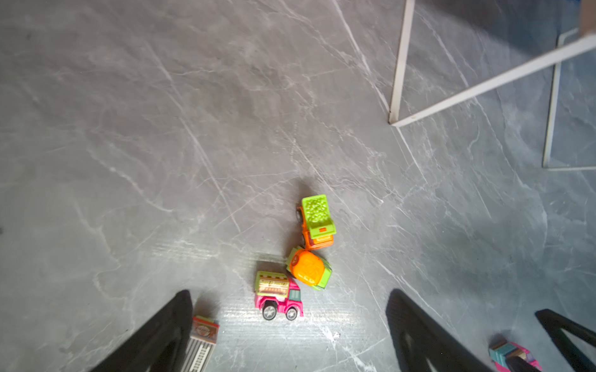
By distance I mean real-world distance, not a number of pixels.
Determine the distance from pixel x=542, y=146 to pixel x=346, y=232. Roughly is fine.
Roughly 35 centimetres in a straight line.
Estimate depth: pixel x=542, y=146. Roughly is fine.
The camera is 34 centimetres from pixel x=542, y=146.
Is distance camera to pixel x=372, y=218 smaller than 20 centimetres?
No
